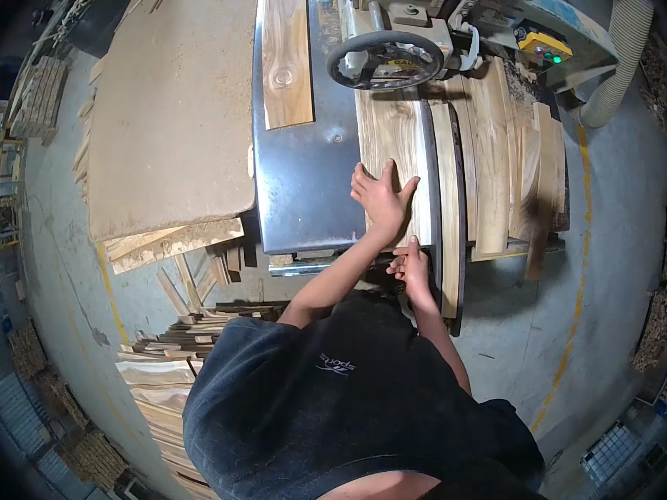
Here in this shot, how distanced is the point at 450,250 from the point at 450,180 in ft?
0.52

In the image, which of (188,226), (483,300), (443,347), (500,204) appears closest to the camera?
(443,347)

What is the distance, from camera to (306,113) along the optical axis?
531mm

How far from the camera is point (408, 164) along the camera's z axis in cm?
54.1

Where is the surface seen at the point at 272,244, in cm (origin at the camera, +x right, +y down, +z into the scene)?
(-14.9, -1.3, 61.2)

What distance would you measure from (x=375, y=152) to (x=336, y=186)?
0.12m

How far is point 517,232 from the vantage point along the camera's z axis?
19.14 inches

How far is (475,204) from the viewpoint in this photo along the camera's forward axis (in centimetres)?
53.1

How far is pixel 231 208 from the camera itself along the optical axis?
60.8 cm

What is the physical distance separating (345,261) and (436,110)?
395mm

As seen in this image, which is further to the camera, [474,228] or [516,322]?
[516,322]

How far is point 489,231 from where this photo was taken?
0.53 meters

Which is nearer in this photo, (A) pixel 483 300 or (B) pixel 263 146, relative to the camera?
(B) pixel 263 146

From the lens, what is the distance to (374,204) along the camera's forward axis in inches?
20.80

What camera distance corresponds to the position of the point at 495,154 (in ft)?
1.61

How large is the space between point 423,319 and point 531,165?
45.3 cm

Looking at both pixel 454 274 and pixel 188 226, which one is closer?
pixel 454 274

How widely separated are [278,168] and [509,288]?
1.63m

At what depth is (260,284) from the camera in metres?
1.53

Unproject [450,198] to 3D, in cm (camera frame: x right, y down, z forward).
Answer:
(25.4, -11.3, 51.3)

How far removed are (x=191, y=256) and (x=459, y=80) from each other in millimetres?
1765

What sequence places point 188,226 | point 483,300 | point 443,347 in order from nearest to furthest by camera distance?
point 443,347
point 188,226
point 483,300

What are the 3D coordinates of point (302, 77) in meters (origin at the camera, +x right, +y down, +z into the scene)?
(-0.079, -0.411, 0.509)
